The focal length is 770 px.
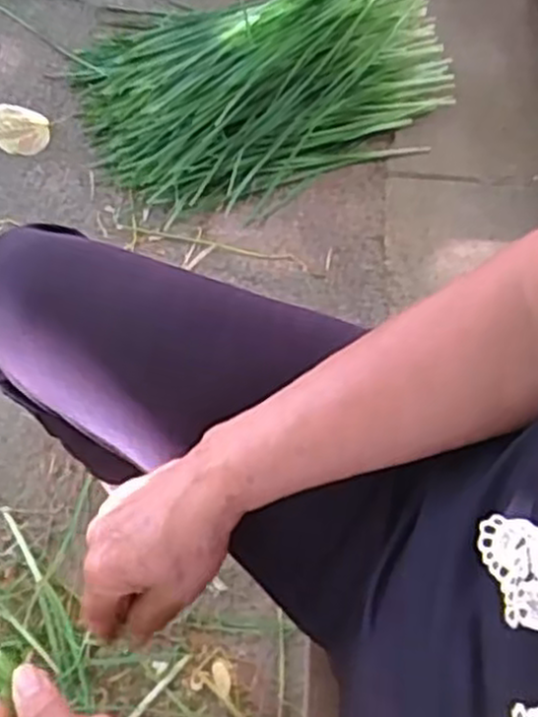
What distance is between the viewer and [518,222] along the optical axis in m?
1.034

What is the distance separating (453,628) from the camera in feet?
1.124

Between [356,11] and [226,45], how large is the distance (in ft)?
0.577

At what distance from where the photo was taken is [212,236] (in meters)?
0.983

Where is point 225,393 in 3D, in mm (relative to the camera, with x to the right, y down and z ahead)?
(-25, 19, 441)

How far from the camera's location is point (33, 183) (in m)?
1.009

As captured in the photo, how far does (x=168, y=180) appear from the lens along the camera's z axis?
0.984m

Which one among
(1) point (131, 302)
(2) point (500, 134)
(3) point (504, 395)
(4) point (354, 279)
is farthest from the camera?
(2) point (500, 134)

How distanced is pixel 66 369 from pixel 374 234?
642 millimetres

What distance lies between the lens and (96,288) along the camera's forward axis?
1.467 feet

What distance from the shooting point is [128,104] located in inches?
40.24

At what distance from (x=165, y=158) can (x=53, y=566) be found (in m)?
0.515

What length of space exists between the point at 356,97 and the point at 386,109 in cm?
5.0

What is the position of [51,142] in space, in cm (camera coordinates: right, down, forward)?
(-30.4, -30.3, 103.5)

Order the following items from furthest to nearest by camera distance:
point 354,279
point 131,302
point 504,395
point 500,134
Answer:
1. point 500,134
2. point 354,279
3. point 131,302
4. point 504,395

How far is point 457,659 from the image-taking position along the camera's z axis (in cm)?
33.4

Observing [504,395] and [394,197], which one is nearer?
[504,395]

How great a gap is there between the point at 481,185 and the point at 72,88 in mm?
597

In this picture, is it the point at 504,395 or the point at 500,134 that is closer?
the point at 504,395

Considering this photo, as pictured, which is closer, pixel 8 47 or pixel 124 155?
pixel 124 155

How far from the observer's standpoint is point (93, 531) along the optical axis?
1.430ft

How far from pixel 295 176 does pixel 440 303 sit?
0.680 m

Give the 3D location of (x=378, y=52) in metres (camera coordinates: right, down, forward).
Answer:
(0.149, -0.417, 1.029)
